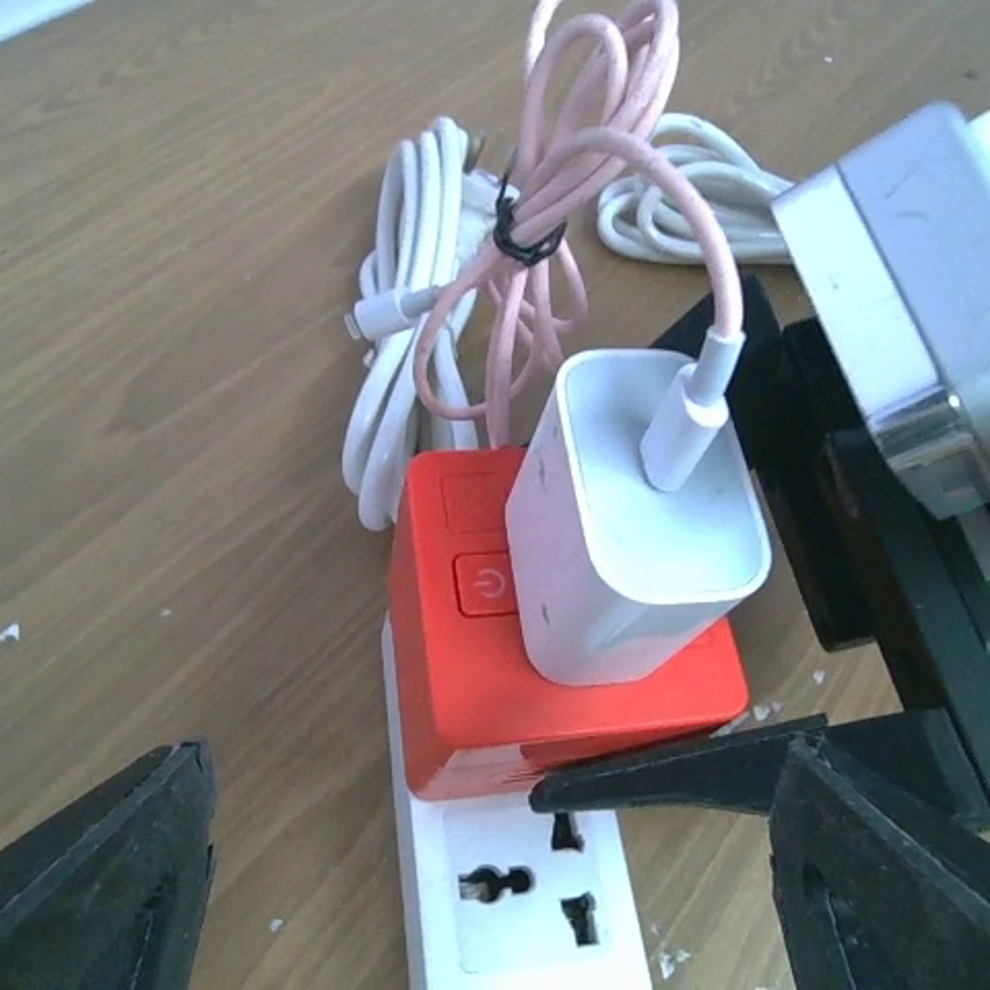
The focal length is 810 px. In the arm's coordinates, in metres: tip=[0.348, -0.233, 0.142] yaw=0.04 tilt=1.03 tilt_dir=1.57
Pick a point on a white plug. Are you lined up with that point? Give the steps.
White plug: pixel (632, 566)
Spot straight below the gripper: (460, 907)
Gap right in the image ~ 0.020 m
Gap up in the image ~ 0.030 m
Image right, in the arm's axes = (cos(yaw), sin(yaw)) = (cos(0.04), sin(0.04)) = (0.999, 0.040)
Image up, in the arm's axes = (-sin(yaw), cos(yaw)) = (-0.040, 0.999)
Move = gap right * image right + gap up * image up = 0.020 * (0.999, 0.040) + 0.030 * (-0.040, 0.999) = (0.019, 0.031) m
Target = tip + move = (0.348, -0.233) + (0.019, 0.031) = (0.367, -0.202) m
Length of the move = sqrt(0.019**2 + 0.031**2) = 0.036 m
Lined up (within 0.02 m)? 0.036 >= 0.02, so no
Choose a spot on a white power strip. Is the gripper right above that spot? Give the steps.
White power strip: pixel (516, 896)
Spot straight below the gripper: (460, 907)
Gap right in the image ~ 0.012 m
Gap up in the image ~ 0.002 m
Image right, in the arm's axes = (cos(yaw), sin(yaw)) = (cos(0.04), sin(0.04)) = (0.999, 0.040)
Image up, in the arm's axes = (-sin(yaw), cos(yaw)) = (-0.040, 0.999)
Move = gap right * image right + gap up * image up = 0.012 * (0.999, 0.040) + 0.002 * (-0.040, 0.999) = (0.012, 0.002) m
Target = tip + move = (0.348, -0.233) + (0.012, 0.002) = (0.360, -0.231) m
Length of the move = sqrt(0.012**2 + 0.002**2) = 0.012 m
Lined up (within 0.02 m)? 0.012 < 0.02, so yes
